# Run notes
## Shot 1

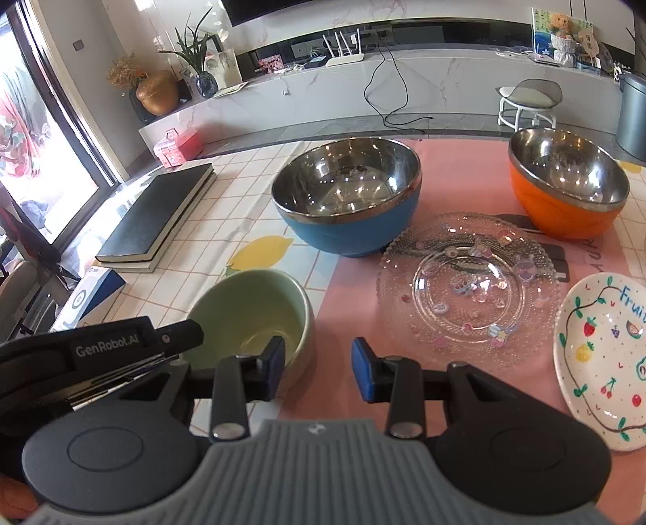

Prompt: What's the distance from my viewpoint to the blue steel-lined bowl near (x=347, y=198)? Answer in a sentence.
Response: I'd estimate 267 mm.

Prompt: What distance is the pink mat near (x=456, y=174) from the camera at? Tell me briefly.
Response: Roughly 312 mm from the viewpoint.

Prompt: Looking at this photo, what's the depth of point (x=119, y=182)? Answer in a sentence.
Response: It's 2028 mm away.

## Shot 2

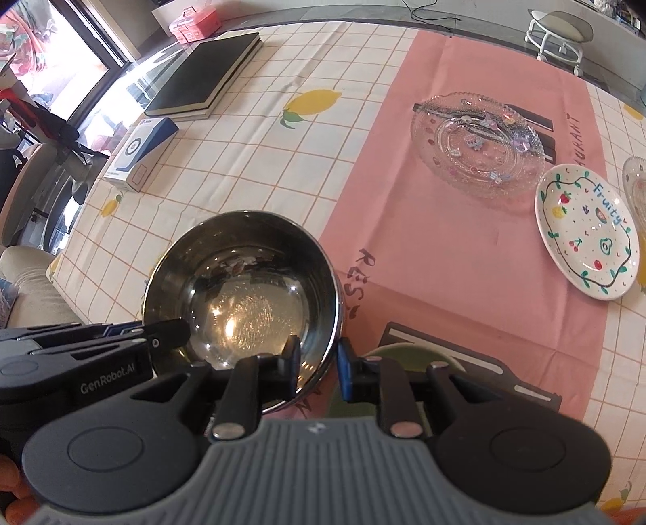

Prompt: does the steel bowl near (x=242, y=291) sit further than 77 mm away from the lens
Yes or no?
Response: Yes.

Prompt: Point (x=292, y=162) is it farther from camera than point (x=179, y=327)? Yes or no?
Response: Yes.

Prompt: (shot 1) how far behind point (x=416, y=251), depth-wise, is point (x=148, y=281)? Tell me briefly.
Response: Around 91 mm deeper.

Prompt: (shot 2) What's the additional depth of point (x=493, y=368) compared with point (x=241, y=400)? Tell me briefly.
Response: Approximately 138 mm.

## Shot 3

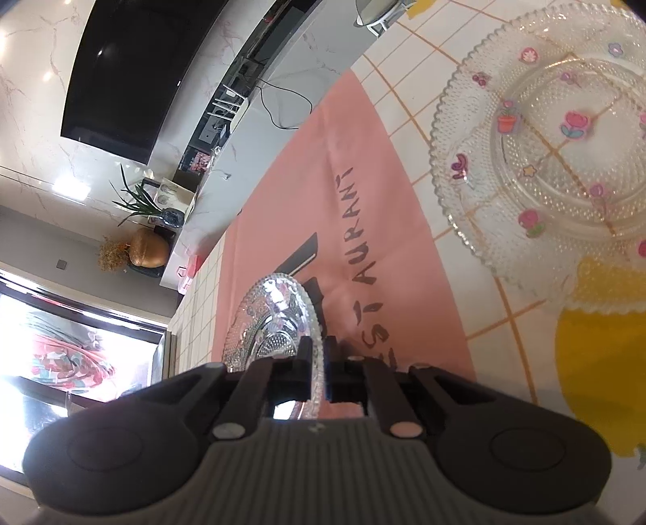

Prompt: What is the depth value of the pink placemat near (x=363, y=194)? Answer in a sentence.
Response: Its depth is about 186 mm.

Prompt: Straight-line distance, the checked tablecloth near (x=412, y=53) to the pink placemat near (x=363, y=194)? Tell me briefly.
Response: About 129 mm apart.

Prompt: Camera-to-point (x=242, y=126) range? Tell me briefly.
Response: About 1365 mm from the camera.

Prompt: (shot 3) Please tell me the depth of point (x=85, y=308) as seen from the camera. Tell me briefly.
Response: Estimated at 2081 mm.

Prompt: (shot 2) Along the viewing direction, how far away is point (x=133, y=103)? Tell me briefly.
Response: 1332 mm or so.

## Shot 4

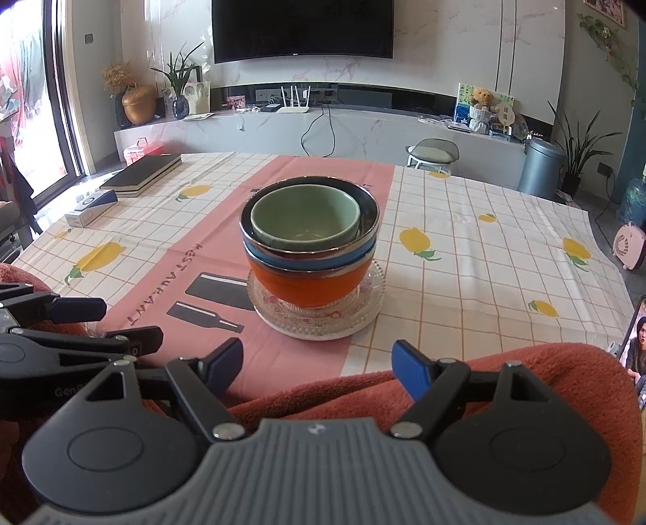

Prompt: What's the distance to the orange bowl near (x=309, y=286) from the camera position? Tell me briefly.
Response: Around 257 mm.

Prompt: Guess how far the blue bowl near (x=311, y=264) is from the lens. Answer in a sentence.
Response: The depth is 242 mm.

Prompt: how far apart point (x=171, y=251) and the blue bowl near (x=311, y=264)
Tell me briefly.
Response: Around 284 mm, point to point.

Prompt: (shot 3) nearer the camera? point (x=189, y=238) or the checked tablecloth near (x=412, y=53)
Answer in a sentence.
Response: That's the checked tablecloth near (x=412, y=53).

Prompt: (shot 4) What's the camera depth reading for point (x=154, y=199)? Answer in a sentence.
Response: That's 568 mm.

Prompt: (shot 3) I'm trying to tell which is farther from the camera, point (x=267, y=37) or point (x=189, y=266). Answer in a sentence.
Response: Point (x=189, y=266), it's more distant.

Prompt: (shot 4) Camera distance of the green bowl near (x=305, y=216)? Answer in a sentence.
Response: The green bowl near (x=305, y=216) sits about 306 mm away.

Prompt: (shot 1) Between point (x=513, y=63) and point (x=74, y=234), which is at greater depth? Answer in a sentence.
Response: Point (x=74, y=234) is further away.

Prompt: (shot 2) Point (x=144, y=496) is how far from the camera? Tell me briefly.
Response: 33 mm from the camera.

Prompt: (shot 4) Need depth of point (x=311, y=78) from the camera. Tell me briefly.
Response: About 1721 mm.

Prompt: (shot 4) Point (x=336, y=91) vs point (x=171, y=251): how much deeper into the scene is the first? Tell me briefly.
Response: by 1331 mm

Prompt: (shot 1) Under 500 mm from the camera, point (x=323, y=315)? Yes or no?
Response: Yes.

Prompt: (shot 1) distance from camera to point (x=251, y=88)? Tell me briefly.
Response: Approximately 1448 mm.

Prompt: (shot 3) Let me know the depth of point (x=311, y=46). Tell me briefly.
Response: Approximately 1061 mm.

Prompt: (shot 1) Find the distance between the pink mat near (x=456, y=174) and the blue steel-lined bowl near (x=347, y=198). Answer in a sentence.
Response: They're about 149 mm apart.

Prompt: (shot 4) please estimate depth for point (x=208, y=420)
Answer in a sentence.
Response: The depth is 58 mm.

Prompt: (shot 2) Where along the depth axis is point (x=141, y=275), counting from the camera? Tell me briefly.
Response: Estimated at 317 mm.

